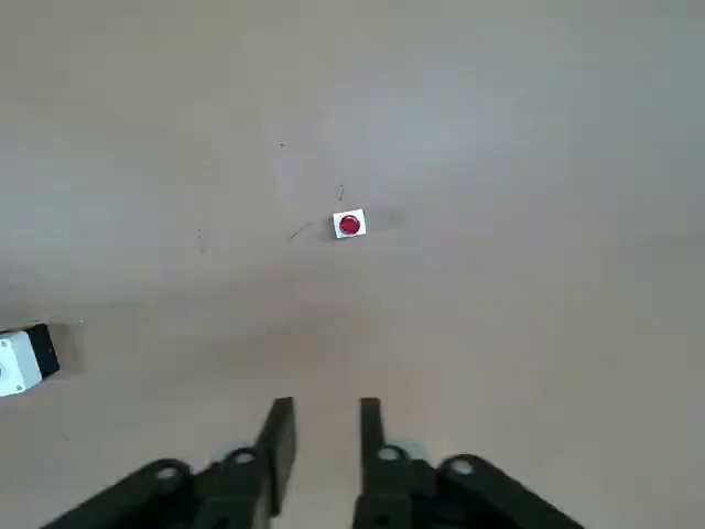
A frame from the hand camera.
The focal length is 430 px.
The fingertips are 0.423 meters off the table.
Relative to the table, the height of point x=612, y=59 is 0.000 meters.
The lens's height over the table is 0.568 meters.
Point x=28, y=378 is 0.062 meters above the table.
